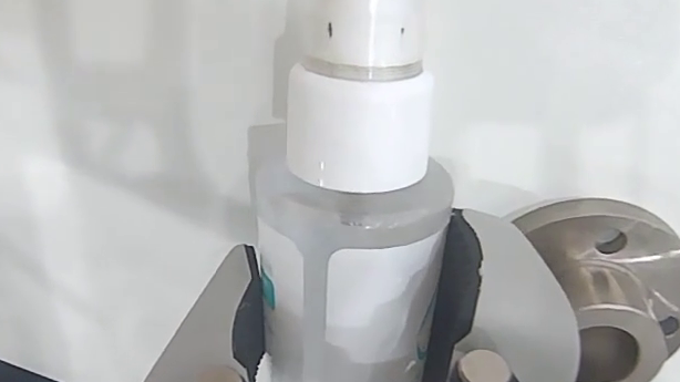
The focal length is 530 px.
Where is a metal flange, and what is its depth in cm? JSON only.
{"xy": [606, 313], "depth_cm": 11.4}
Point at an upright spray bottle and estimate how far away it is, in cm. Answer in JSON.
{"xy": [346, 381], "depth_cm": 11.1}
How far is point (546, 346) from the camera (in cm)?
9.5
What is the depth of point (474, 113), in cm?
11.5
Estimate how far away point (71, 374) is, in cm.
18.5
